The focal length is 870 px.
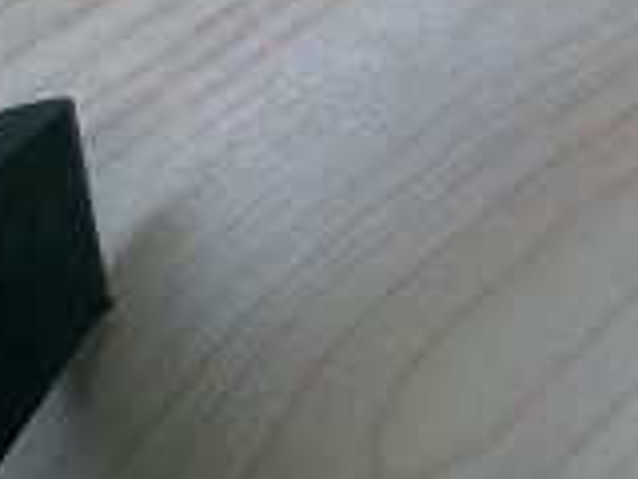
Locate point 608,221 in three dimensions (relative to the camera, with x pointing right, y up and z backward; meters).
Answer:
(0.033, 0.002, -0.095)

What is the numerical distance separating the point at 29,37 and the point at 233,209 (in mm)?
35

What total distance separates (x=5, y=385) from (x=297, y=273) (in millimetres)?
34

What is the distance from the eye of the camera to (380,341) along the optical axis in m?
0.095

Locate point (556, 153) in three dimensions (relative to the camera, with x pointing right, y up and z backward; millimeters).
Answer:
(28, 10, -98)

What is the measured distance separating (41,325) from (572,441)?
5.2 cm

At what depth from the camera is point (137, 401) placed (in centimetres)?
9.7

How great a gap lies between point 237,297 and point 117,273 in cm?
1.4

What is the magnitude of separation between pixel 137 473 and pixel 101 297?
0.061ft

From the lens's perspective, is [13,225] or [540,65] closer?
[13,225]

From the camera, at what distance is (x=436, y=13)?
4.15 inches

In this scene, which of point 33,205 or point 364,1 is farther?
point 364,1

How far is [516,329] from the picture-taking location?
0.093 m

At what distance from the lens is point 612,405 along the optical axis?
0.089 metres

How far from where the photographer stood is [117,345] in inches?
3.91

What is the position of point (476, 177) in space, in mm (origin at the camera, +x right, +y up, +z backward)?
(18, 7, -98)

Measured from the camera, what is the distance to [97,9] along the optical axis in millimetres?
112

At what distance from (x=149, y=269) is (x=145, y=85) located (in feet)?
0.076

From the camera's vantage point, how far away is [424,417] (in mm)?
92

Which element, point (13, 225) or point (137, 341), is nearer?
point (13, 225)

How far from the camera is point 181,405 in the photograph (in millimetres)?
96
